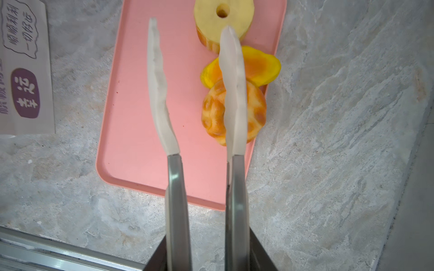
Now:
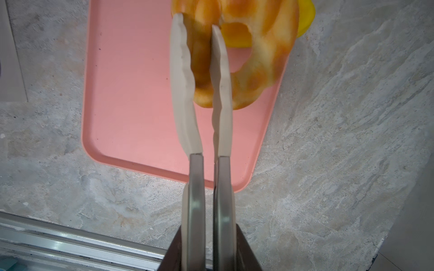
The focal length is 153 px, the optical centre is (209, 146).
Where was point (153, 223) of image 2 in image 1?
[152, 242]
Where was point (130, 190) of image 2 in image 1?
[133, 209]
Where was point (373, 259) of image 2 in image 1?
out of view
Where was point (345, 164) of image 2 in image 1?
[326, 183]
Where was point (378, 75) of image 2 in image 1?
[342, 108]
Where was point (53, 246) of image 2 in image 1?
[57, 265]
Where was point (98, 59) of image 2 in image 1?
[115, 99]
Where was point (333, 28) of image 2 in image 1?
[300, 74]
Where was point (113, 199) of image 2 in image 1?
[117, 217]
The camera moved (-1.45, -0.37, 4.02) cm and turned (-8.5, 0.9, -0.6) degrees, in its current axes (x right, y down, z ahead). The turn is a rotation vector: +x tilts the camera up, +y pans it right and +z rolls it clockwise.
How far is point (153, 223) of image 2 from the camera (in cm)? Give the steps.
Same point in image 1: (152, 242)
Lens distortion: small, but non-square pixels can throw off triangulation
Depth ≈ 27.6 cm
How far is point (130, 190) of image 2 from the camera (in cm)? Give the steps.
Same point in image 1: (133, 209)
Lens distortion: small
Corrected for the turn = (133, 209) rotated by (8.5, -0.9, 0.6) degrees = (133, 183)
Shift in y = 183 − 190 = -7 px, too small to triangulate
Depth ≈ 26.2 cm
